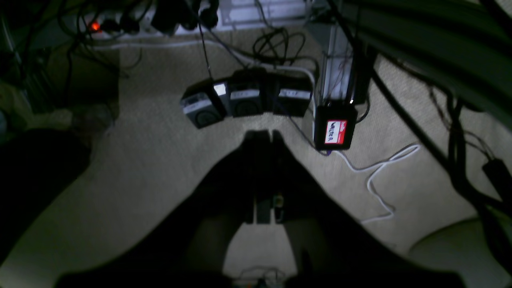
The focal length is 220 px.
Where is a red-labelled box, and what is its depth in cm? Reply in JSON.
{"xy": [335, 131], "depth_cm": 59.0}
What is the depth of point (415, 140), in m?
0.701
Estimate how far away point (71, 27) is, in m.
0.428
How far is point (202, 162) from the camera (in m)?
0.756
